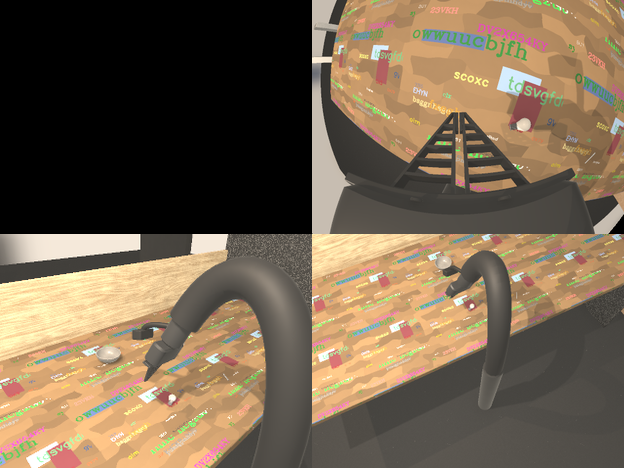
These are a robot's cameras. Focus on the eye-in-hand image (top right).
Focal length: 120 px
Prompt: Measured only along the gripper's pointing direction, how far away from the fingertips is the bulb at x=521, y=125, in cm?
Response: 4

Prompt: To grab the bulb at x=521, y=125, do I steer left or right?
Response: right

